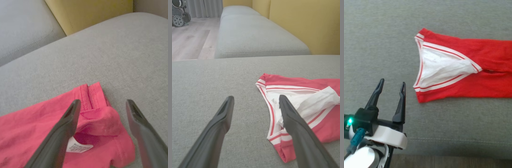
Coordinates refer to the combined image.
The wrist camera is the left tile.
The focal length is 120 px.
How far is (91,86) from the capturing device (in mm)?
187

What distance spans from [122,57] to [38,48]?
40.2cm

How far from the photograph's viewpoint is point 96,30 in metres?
0.34

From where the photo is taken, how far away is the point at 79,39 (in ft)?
1.08

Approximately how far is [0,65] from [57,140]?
1.804ft

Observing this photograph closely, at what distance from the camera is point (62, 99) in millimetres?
188

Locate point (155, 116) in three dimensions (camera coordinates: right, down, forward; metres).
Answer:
(0.100, 0.045, 0.145)

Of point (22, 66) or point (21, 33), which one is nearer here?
point (22, 66)

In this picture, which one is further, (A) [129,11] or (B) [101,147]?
(A) [129,11]

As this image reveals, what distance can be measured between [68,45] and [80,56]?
0.07 meters

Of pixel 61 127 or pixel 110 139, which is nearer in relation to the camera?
pixel 61 127

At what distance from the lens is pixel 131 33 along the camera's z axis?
0.907 ft

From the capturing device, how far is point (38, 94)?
0.23 m

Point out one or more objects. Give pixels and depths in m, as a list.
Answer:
- white label (79, 147): 0.131 m

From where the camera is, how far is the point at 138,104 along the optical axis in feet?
0.53

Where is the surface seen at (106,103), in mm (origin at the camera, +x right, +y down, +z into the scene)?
(32, 27, 162)

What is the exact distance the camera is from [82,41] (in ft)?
1.03

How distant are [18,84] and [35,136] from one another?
0.14 meters
